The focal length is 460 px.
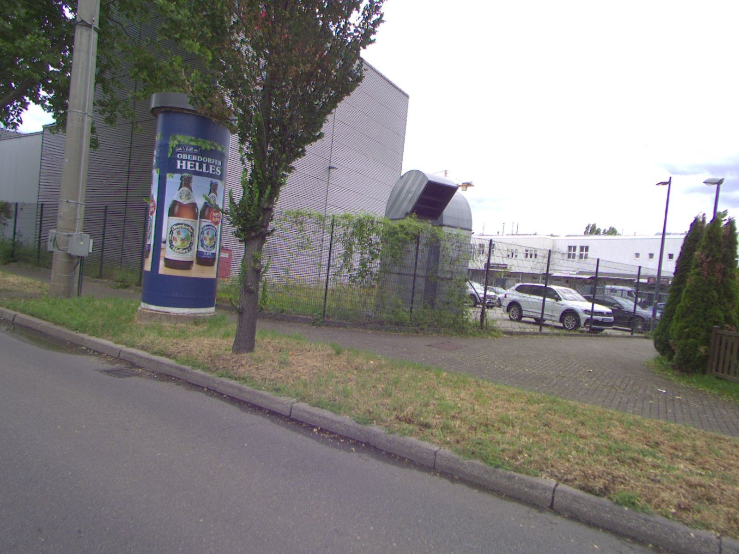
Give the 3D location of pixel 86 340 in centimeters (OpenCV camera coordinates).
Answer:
(-455, 98, 751)

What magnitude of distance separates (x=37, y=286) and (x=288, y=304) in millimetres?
7244

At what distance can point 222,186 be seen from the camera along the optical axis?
9245mm

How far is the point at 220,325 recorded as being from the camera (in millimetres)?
8860

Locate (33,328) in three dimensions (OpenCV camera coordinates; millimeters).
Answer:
(-6091, 911, 8510)

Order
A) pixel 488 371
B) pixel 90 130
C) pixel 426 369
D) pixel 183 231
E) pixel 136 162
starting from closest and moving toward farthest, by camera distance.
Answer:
pixel 426 369 < pixel 488 371 < pixel 183 231 < pixel 90 130 < pixel 136 162

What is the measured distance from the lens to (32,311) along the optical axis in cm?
900

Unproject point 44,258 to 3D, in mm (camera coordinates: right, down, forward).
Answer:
(-13342, -730, 19332)

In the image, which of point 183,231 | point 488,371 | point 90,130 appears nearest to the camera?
point 488,371

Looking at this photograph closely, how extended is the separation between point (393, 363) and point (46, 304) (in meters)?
7.28

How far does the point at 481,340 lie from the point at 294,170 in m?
7.25

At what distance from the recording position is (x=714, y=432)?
18.1 ft

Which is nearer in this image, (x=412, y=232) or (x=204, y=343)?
(x=204, y=343)

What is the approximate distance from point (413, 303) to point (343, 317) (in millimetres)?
1859

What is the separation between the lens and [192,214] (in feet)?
28.8

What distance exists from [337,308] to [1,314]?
7.56 m

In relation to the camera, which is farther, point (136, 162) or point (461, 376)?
point (136, 162)

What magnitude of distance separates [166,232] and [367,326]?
16.6ft

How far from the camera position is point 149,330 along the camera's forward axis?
7875 millimetres

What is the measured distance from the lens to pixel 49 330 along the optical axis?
8221 mm

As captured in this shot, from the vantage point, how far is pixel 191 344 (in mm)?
7099

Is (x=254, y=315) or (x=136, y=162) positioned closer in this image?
(x=254, y=315)

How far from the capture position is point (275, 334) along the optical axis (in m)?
8.53
